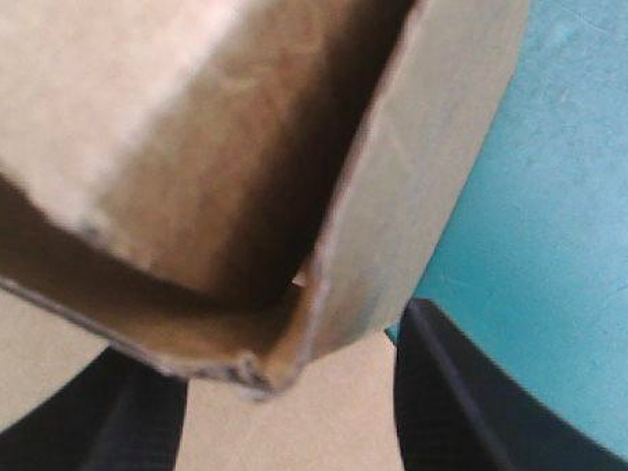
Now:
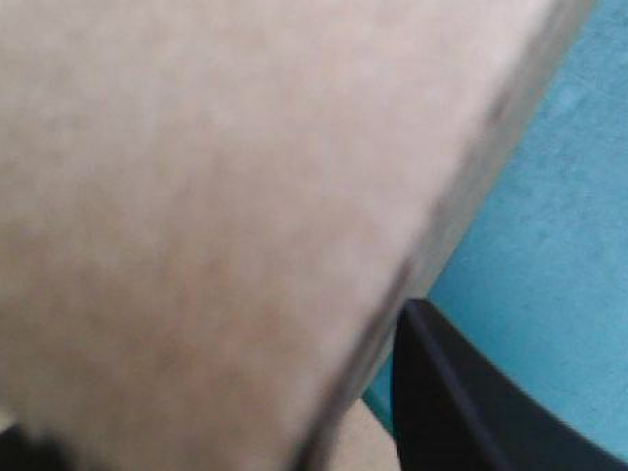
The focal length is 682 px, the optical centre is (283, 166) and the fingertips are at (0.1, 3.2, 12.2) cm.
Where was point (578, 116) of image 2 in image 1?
[569, 49]
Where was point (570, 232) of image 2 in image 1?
[557, 158]
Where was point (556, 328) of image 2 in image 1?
[541, 246]
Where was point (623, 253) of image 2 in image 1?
[606, 178]
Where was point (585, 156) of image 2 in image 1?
[574, 88]
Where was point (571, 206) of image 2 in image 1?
[559, 134]
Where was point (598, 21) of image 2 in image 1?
out of view
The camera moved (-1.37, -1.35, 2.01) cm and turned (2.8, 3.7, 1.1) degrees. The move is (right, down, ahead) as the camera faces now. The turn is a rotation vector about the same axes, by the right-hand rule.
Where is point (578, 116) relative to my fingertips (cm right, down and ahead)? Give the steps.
Match in image 1: (569, 49)
Lens distortion: small
Corrected for the turn = (569, 49) rotated by (-2.8, -3.7, -1.1) degrees = (515, 81)
Shift in x = 515 - 578 = -63 px
Pixels from centre = 515 - 283 = 232 px
Depth = (focal length * move right - pixels from centre * move ahead) / shift = (682 * (-1.37) - 232 * 2.01) / (-63) = (-934.34 - 466.32) / (-63) = -1400.66 / (-63) = 22.2 cm
Right of the camera = (x - centre x) * depth / focal length = (578 - 283) * 22.2 / 682 = 9.6 cm
Down from the camera = (y - centre y) * depth / focal length = (116 - 166) * 22.2 / 682 = -1.6 cm
Offset = (right, down, depth) - fingertips = (9.6, -1.6, 22.2) - (0.1, 3.2, 12.2) = (9.5, -4.8, 10.0) cm
Is that point where the fingertips would close? no
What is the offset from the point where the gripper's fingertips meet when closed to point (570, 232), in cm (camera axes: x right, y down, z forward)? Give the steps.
Match in image 1: (557, 158)
Lens distortion: small
Corrected for the turn = (557, 158) rotated by (-2.8, -3.7, -1.1) degrees = (507, 186)
Shift in x = 507 - 570 = -63 px
Pixels from centre = 507 - 283 = 224 px
Depth = (focal length * move right - pixels from centre * move ahead) / shift = (682 * (-1.37) - 224 * 2.01) / (-63) = (-934.34 - 450.24) / (-63) = -1384.58 / (-63) = 22.0 cm
Right of the camera = (x - centre x) * depth / focal length = (570 - 283) * 22.0 / 682 = 9.3 cm
Down from the camera = (y - centre y) * depth / focal length = (232 - 166) * 22.0 / 682 = 2.1 cm
Offset = (right, down, depth) - fingertips = (9.3, 2.1, 22.0) - (0.1, 3.2, 12.2) = (9.2, -1.1, 9.8) cm
Is that point where the fingertips would close? no
